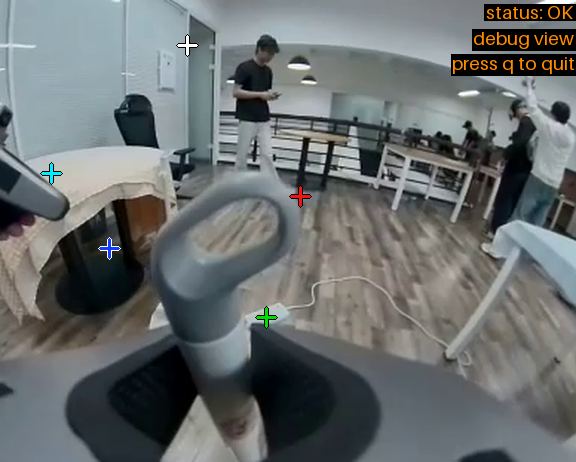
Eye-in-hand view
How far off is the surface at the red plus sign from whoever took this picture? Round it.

I'd estimate 2.8 m.

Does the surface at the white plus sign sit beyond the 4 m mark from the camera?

No

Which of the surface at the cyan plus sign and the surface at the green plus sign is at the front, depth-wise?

Looks like the surface at the cyan plus sign.

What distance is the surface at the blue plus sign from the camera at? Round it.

Somewhere near 1.3 m.

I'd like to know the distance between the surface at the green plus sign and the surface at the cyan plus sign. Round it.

Best guess: 1.2 m.

